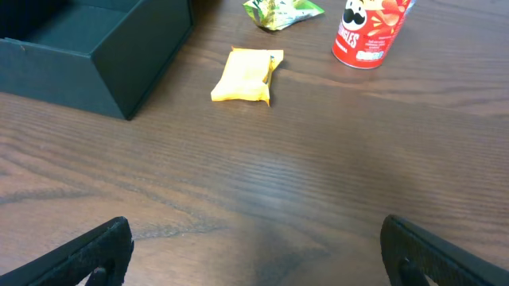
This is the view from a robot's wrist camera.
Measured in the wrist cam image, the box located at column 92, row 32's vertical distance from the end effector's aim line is 0.062 meters up.
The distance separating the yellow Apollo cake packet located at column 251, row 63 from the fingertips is 0.219 meters.
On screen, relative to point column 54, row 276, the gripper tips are higher.
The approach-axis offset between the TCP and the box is 0.292 meters.
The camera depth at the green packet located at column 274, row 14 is 0.343 meters.
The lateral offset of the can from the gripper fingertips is 0.126 meters right.
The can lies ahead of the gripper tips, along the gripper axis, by 0.226 meters.
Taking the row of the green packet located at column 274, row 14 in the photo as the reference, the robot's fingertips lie below it.
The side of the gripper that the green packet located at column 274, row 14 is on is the right.
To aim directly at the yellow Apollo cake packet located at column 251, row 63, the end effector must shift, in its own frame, up.
